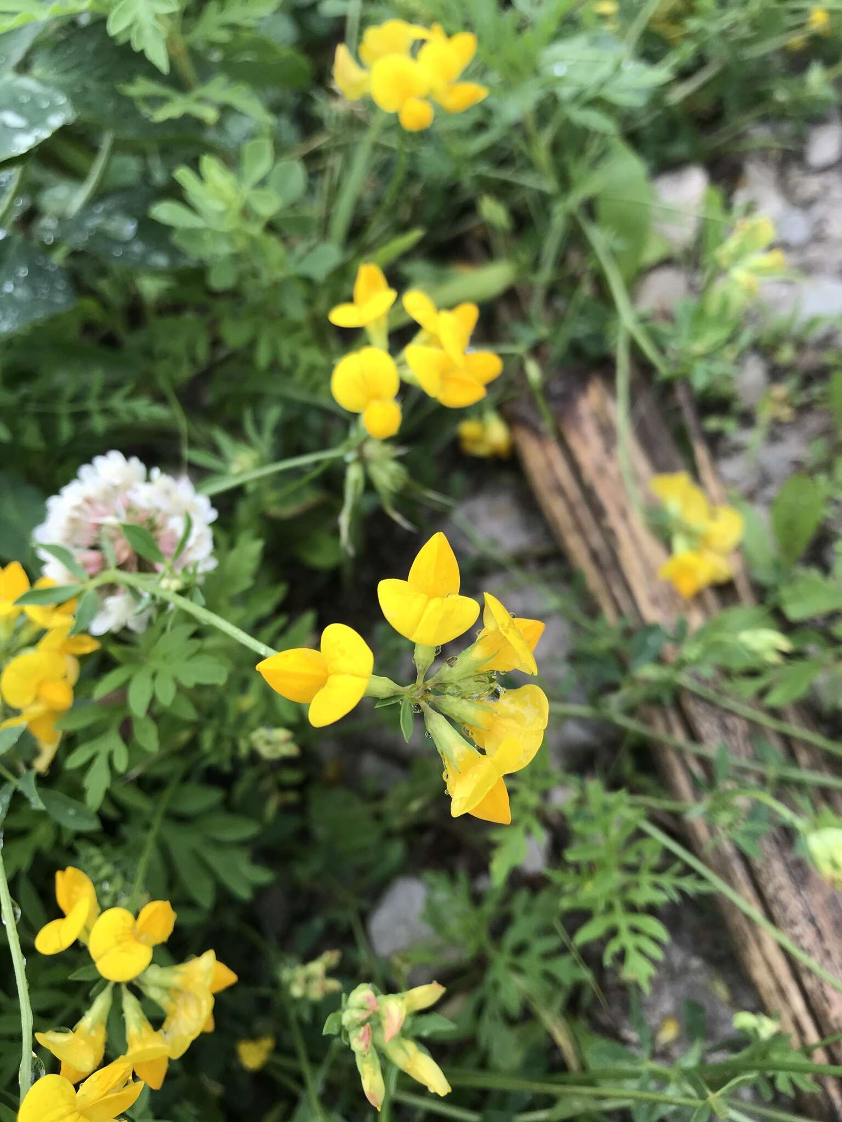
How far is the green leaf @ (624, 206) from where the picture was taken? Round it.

Depth: 0.21 meters.

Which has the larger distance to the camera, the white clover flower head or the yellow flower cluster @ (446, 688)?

Probably the white clover flower head.

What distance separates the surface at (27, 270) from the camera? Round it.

Close to 0.17 meters.

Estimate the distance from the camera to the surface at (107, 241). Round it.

It's about 0.18 meters away.

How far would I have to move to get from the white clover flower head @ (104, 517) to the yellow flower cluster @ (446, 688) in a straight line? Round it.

Around 0.06 meters, point to point.

